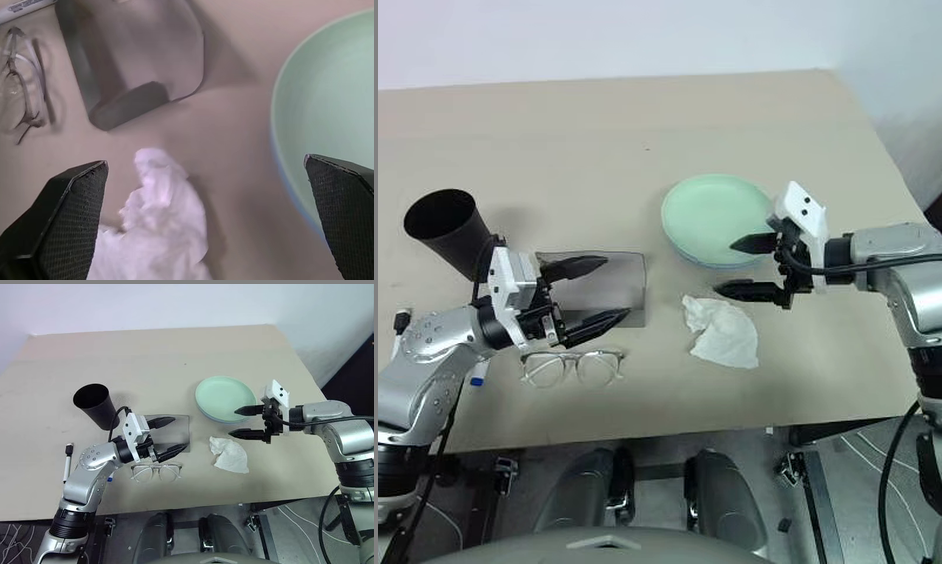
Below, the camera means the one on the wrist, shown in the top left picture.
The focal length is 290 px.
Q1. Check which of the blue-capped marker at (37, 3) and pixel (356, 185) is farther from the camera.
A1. The blue-capped marker at (37, 3)

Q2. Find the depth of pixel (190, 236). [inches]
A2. 6.3 in

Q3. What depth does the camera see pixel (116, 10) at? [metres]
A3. 0.294 m

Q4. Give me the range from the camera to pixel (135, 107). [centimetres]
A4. 22.3 cm

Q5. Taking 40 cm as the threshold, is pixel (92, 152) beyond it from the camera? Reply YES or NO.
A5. NO

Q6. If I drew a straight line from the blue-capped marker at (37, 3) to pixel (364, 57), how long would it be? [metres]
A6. 0.328 m

